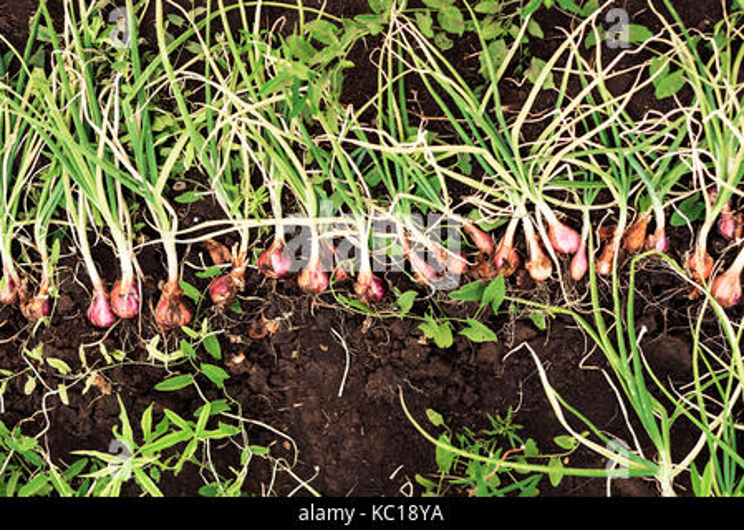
How much is the width of the onion at pixel (507, 252)? Answer in a sentence.
The onion at pixel (507, 252) measures 0.022 metres across.

How far away does the onion at pixel (507, 252) sit from the point where this was shot? Answer in a sentence.
In camera coordinates, the onion at pixel (507, 252) has a depth of 1.012 metres.

